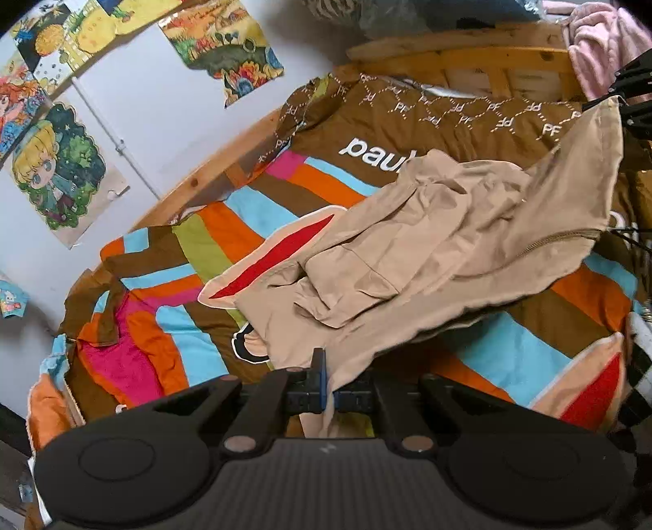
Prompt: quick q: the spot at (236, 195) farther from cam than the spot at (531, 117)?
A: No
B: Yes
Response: B

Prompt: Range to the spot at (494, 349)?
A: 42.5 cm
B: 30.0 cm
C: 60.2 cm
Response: B

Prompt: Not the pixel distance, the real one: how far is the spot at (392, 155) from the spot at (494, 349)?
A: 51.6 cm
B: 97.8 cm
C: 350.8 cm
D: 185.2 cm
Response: A

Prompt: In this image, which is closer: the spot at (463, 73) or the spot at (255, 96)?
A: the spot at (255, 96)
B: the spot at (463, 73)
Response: B

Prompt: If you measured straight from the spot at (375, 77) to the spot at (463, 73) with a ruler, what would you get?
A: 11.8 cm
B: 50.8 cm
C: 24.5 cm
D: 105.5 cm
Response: C

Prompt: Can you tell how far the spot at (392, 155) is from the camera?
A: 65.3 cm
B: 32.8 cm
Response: A

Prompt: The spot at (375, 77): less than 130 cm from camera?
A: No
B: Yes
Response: B

